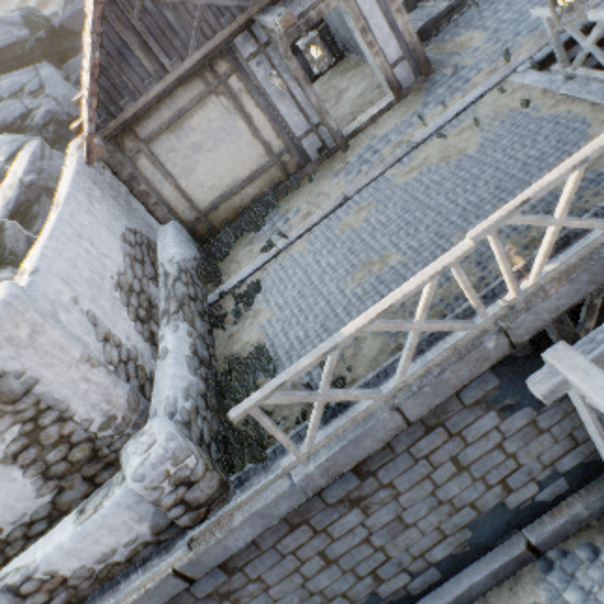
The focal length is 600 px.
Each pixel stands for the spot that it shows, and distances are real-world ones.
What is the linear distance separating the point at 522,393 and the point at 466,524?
6.22ft

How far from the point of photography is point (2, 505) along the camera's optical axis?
724 centimetres

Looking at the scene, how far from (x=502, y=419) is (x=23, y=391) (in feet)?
18.4

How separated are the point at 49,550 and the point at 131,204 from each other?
251 inches

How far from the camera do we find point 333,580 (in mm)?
7748

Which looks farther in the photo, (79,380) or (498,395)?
(498,395)

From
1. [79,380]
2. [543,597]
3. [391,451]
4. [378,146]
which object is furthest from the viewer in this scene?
[378,146]

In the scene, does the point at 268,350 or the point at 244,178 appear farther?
the point at 244,178

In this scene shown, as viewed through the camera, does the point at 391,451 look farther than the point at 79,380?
Yes

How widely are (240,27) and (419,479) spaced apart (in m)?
7.48

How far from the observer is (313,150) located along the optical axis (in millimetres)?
11504

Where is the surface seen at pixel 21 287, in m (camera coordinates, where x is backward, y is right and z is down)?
(-6.59, -3.22, -0.18)

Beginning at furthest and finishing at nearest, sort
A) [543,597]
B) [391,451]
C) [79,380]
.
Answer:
[543,597], [391,451], [79,380]

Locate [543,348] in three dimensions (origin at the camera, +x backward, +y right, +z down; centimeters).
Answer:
(-719, 275, 53)

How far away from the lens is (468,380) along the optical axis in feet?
22.5

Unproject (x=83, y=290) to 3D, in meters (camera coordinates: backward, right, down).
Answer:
(-7.68, -2.91, -0.16)

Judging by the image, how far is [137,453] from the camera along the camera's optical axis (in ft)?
21.5

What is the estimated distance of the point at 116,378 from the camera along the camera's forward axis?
715cm

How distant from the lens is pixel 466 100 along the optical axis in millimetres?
10155

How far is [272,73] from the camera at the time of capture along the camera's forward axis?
9746 mm

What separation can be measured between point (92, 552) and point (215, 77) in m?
7.68

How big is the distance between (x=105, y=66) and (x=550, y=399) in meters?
8.01

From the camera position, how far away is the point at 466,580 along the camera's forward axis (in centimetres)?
806
